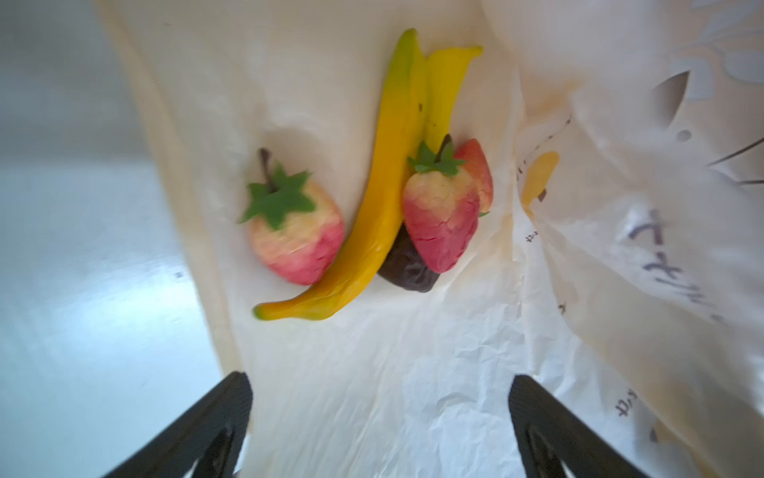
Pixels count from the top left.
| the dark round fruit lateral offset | 2.1 centimetres to the right |
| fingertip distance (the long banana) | 12.5 centimetres |
